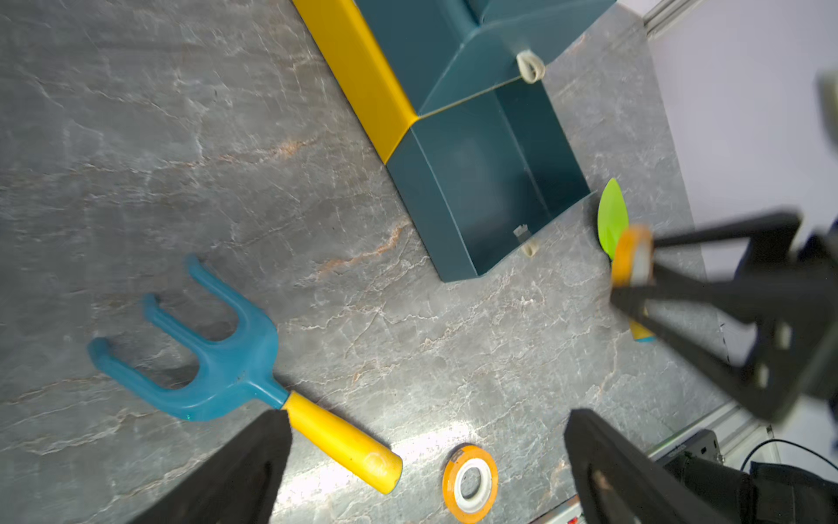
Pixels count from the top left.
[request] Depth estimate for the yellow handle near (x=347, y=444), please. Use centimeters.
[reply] around 21 centimeters
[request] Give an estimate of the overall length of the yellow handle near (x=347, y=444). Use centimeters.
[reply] around 10 centimeters
